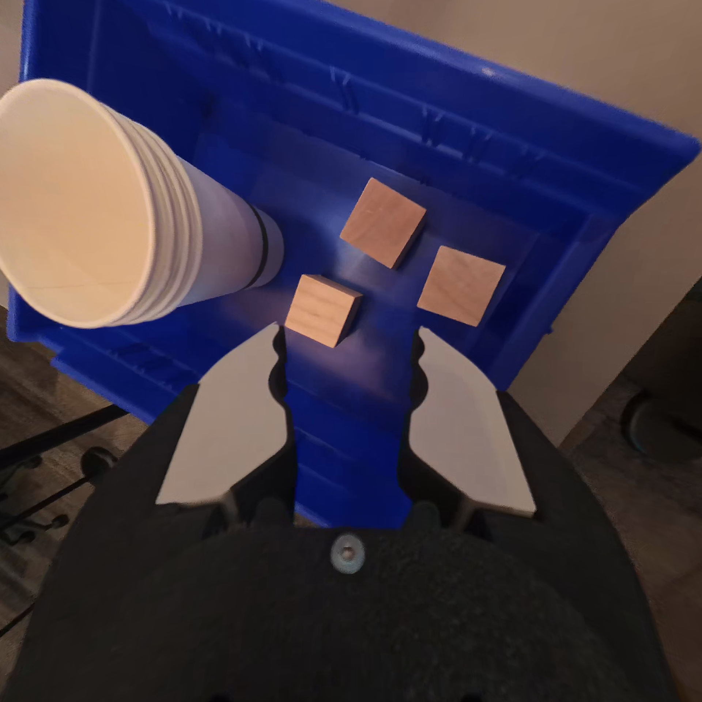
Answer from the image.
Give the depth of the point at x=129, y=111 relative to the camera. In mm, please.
185 mm or so.
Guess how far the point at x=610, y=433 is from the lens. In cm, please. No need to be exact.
It's 90 cm away.
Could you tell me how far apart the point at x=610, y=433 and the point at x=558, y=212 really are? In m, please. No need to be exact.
approx 1.06 m
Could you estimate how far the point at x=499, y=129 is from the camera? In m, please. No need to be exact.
0.12 m or so.
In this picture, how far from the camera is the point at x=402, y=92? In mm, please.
It's about 128 mm away.
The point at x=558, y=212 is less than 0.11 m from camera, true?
nope
